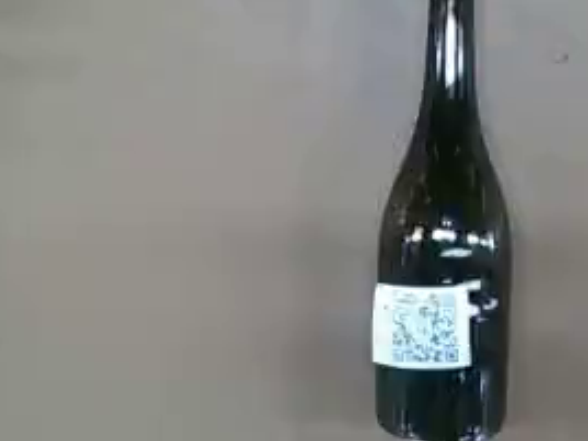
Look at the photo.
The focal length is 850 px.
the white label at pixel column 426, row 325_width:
6.1 cm
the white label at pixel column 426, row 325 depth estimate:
51.1 cm
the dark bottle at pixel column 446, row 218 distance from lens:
52.0 cm
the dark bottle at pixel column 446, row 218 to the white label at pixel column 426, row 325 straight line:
6.6 cm
